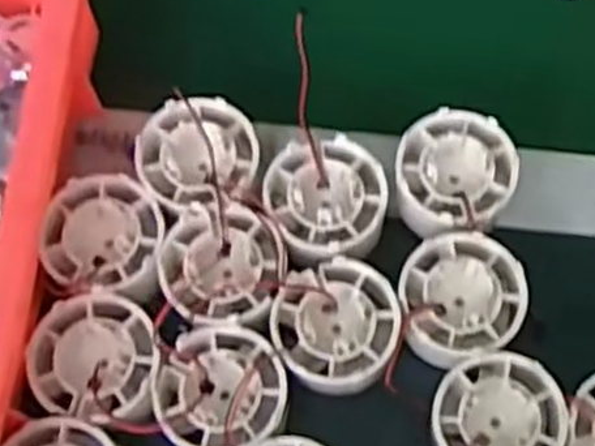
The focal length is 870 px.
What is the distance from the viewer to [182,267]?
0.371 meters

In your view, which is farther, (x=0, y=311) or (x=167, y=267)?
(x=167, y=267)

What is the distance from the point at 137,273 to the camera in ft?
1.200

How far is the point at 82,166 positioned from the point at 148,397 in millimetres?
136

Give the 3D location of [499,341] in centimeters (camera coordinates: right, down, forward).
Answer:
(8.1, 4.8, 34.3)

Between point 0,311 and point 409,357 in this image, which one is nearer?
point 0,311

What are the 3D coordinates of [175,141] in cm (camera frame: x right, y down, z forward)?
(-5.3, -3.5, 38.9)

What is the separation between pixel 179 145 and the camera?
389 millimetres

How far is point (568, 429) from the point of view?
0.329 metres

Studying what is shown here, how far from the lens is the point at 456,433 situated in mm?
335

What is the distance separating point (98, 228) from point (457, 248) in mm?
155

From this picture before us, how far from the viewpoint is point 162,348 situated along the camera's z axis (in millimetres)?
352

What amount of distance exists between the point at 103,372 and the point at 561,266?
0.207m

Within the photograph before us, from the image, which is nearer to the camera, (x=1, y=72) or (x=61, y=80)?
(x=61, y=80)

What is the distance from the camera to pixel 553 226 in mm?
394

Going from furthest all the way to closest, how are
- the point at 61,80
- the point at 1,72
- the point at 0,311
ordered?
1. the point at 1,72
2. the point at 61,80
3. the point at 0,311

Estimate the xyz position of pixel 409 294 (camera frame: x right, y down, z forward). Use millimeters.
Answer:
(47, 30, 359)

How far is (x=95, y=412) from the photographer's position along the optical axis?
347 mm

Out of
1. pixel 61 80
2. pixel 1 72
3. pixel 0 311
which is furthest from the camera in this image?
pixel 1 72

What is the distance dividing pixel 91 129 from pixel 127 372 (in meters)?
0.138

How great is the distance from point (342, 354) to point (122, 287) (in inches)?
3.74

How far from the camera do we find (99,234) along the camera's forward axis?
387mm

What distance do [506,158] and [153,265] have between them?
15.7 centimetres
